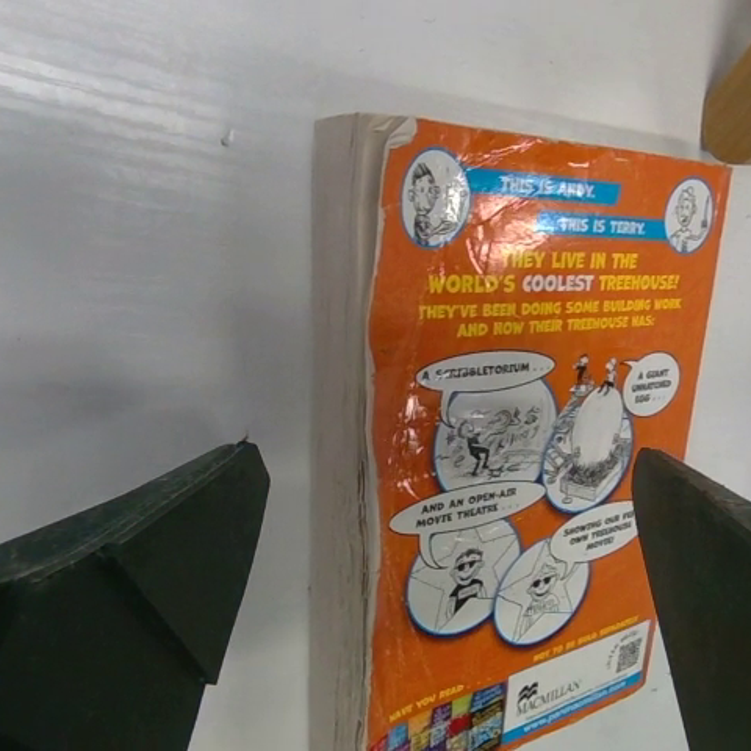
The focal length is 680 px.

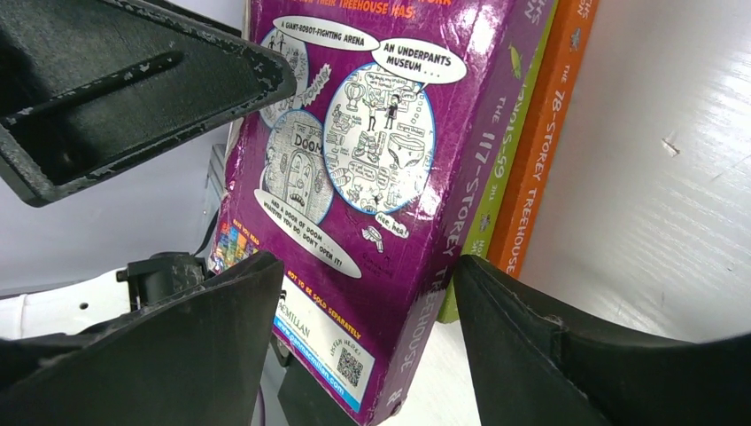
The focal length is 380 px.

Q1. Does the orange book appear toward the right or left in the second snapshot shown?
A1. right

